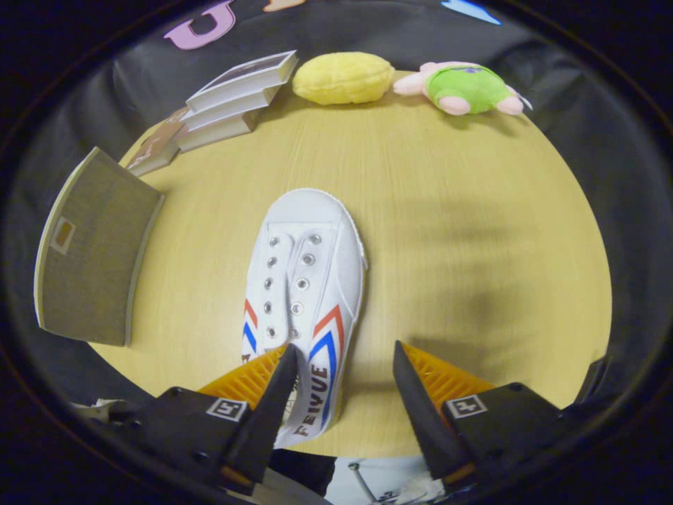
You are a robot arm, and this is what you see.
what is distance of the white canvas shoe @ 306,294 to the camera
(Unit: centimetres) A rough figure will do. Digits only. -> 16
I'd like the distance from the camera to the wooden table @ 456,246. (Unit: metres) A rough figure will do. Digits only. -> 0.21
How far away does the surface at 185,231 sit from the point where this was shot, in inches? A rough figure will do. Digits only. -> 11
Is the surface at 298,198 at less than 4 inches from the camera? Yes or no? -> No.
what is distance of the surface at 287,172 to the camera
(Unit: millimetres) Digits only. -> 278
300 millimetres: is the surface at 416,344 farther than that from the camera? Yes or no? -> No.
